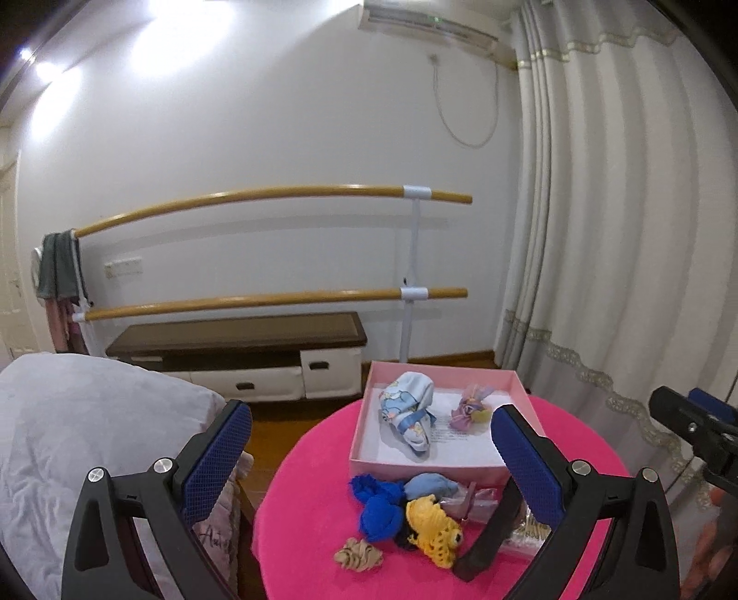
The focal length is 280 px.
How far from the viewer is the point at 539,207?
48.46 inches

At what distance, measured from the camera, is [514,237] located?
152.0 centimetres

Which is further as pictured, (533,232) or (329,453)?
(533,232)

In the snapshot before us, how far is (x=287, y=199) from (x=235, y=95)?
2.294ft

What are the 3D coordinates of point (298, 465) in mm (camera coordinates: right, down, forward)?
(-111, 221, 396)

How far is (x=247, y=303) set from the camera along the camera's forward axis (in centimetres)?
122.8

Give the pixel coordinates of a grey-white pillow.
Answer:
[69,434]

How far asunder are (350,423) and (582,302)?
126.7 cm

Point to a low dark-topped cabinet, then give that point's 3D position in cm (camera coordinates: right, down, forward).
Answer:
(240, 346), at (-62.6, 12.0, 128.0)

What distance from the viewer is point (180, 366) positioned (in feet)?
4.140

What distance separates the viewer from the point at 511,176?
1492 millimetres

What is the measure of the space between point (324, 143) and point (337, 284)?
78.2 centimetres

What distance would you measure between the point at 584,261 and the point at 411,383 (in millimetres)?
1159

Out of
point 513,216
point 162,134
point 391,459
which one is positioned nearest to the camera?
point 391,459

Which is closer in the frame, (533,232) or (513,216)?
(533,232)

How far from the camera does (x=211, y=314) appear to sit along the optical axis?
151.1 centimetres

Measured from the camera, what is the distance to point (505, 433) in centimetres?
10.2

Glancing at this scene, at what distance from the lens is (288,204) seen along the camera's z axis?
4.496 ft

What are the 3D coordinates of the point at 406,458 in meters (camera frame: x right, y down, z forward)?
(0.055, 0.211, 0.407)
